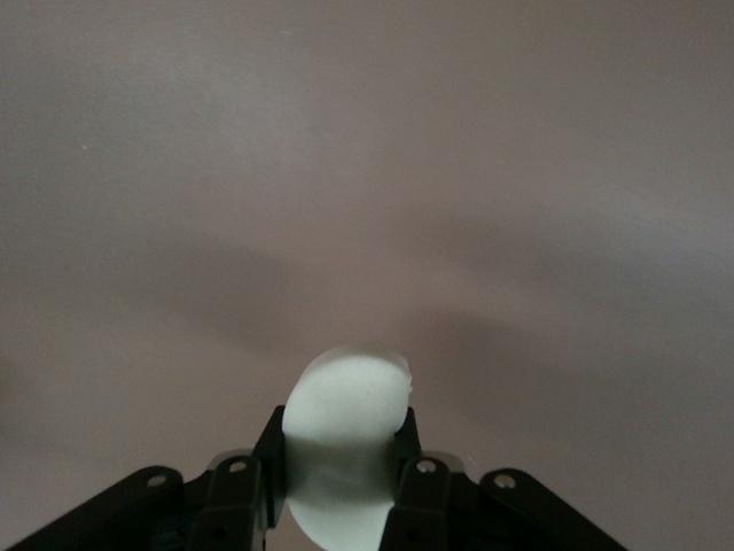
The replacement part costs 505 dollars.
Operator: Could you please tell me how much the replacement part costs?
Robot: 505 dollars
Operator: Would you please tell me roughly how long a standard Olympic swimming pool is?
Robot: 50 metres
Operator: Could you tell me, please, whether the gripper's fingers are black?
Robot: Yes, they are black.
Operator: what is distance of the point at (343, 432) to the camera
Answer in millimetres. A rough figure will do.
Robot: 135
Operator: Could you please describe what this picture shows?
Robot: A black two-fingered gripper is holding a smooth, rounded white object above a plain greyish-brown surface.
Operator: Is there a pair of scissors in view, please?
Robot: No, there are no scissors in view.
